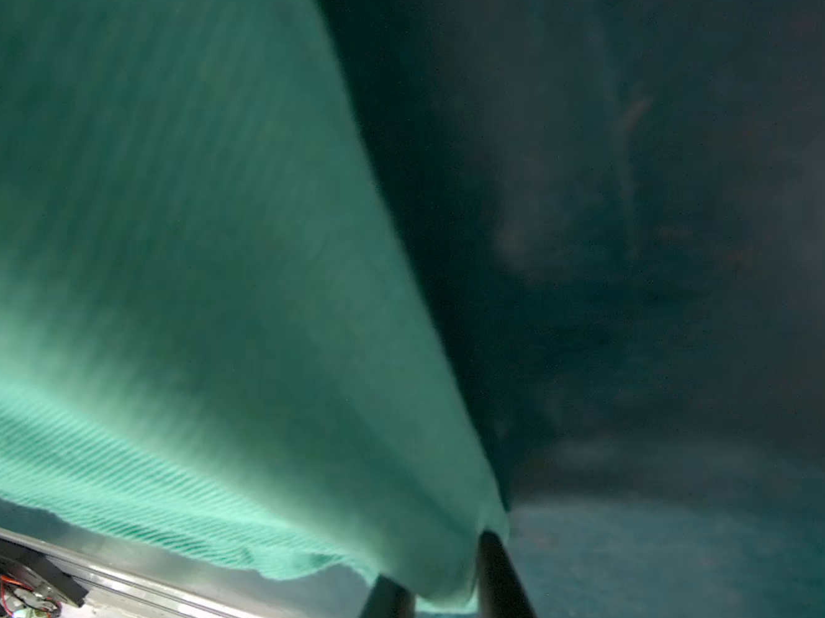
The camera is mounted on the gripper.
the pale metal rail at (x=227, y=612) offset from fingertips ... Left: 12.3 cm / down: 16.7 cm / forward: 9.0 cm
